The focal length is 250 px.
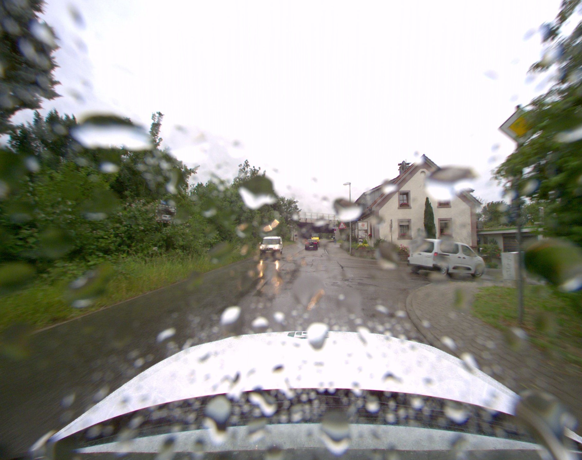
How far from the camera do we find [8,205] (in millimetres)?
5986

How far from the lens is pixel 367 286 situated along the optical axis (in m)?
7.78

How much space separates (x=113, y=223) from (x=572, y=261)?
1086cm

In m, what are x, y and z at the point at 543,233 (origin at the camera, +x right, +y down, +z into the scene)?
(3.33, 0.04, 3.09)

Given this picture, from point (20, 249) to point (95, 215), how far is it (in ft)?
15.9

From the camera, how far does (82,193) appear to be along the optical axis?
861 centimetres

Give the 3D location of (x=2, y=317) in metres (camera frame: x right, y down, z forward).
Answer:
(-4.79, 1.44, 4.40)

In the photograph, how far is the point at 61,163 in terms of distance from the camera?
7.49 meters

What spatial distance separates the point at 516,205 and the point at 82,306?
8415 millimetres

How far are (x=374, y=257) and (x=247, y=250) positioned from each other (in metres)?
10.3

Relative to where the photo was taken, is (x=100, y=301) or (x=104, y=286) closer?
(x=100, y=301)

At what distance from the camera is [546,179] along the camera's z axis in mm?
2543

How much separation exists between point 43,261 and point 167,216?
4.94 meters

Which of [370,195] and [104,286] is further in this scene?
[370,195]

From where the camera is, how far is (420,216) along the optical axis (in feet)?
73.2

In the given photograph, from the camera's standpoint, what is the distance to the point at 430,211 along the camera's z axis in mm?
21145

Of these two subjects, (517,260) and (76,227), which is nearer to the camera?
(517,260)

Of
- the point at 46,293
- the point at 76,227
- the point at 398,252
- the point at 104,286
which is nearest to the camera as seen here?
the point at 46,293

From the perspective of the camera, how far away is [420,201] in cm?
2240

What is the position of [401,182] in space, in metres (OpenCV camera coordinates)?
(10.30, -4.33, 22.64)

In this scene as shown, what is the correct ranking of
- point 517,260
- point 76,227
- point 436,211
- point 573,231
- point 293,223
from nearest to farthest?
1. point 573,231
2. point 517,260
3. point 76,227
4. point 436,211
5. point 293,223

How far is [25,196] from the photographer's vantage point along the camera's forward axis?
7212 millimetres

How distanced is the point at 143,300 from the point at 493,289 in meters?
10.1
